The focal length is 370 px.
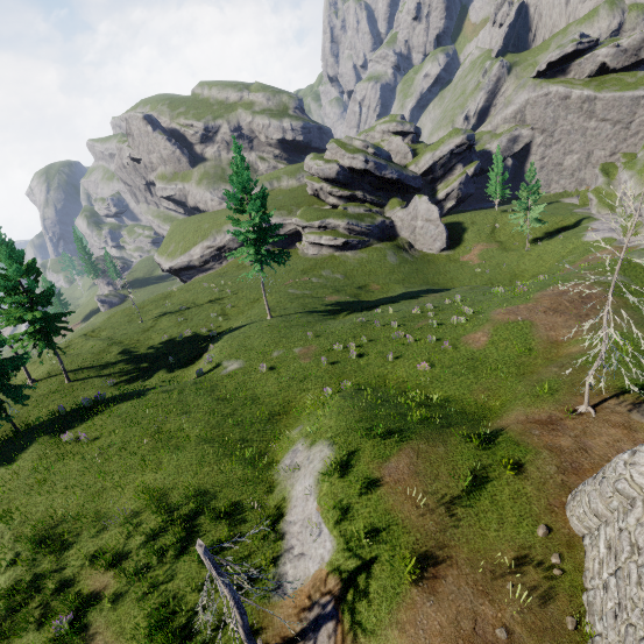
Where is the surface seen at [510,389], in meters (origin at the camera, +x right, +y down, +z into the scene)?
(9.13, 3.25, 17.90)

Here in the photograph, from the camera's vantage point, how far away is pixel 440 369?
20.8 meters

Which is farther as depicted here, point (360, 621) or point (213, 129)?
point (213, 129)

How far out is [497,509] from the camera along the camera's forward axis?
1124cm

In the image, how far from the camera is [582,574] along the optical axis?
9.42 meters

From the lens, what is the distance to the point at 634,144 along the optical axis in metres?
55.9

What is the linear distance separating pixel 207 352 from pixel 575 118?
68.9m

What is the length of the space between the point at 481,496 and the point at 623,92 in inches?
2799

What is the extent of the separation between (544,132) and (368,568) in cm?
7771

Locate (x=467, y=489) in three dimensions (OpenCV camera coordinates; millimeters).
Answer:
(4679, 5377, 11932)

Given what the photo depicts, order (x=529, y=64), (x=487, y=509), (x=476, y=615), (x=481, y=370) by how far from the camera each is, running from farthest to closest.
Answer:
(x=529, y=64), (x=481, y=370), (x=487, y=509), (x=476, y=615)

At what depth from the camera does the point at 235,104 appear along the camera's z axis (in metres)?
77.8

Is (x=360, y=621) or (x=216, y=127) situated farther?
(x=216, y=127)

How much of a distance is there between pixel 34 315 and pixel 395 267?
39.9 meters

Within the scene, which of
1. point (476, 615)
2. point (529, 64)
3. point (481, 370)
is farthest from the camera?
point (529, 64)

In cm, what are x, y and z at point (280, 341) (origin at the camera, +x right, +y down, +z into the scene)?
(-321, 150, 2868)

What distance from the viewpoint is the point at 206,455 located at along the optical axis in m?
17.6

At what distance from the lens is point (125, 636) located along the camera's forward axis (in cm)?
1155

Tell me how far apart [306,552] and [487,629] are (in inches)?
211

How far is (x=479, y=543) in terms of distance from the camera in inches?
414

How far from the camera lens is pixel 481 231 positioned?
58131mm

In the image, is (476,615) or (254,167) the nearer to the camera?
(476,615)

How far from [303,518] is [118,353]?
29815mm
